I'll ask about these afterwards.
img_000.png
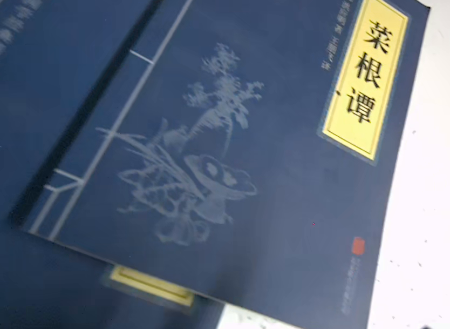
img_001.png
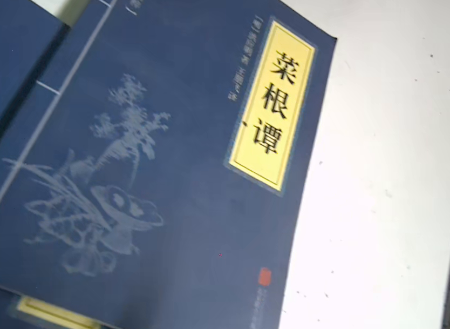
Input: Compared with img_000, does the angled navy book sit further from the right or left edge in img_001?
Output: right
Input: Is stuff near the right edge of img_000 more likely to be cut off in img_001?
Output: no
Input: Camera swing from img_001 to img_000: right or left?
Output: left
